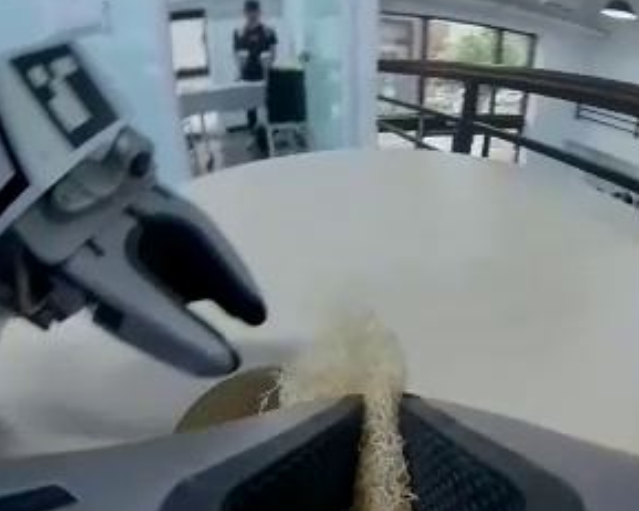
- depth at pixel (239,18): 3223 millimeters
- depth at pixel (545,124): 4963 millimeters
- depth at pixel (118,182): 172 millimeters
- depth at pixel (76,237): 155 millimeters
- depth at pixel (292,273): 393 millimeters
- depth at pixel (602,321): 266 millimeters
